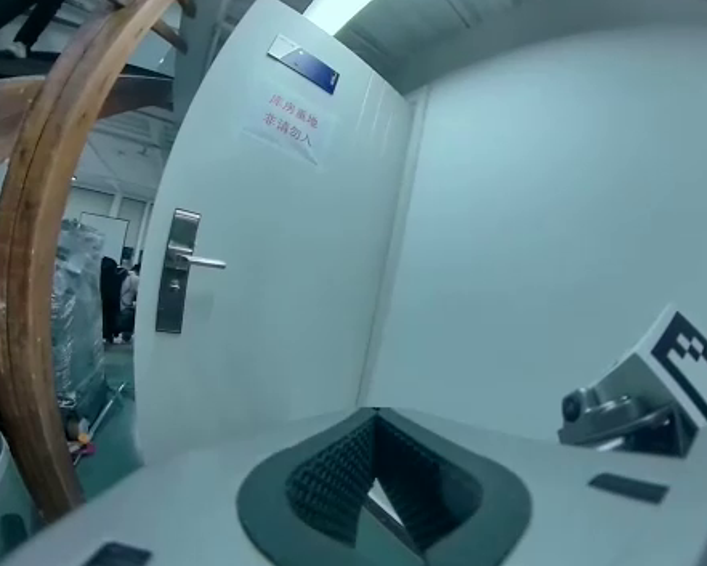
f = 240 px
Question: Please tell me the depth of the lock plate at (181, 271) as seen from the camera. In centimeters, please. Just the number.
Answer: 59.4

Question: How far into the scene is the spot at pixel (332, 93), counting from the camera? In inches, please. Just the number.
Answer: 31.4

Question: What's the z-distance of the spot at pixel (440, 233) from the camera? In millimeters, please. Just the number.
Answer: 911

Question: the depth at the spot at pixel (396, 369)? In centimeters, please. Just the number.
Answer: 97.3

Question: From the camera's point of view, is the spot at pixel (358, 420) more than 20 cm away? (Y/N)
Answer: N.

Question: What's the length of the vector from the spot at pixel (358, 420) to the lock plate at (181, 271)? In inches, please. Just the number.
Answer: 27.3

